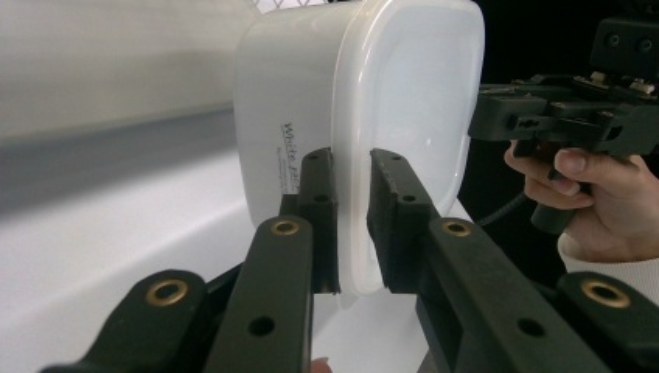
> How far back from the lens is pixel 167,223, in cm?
24 centimeters
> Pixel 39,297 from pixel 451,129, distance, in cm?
24 centimeters
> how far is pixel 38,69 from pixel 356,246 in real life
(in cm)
24 centimeters
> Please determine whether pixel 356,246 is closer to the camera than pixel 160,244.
yep
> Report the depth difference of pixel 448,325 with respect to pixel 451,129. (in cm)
-12 centimeters
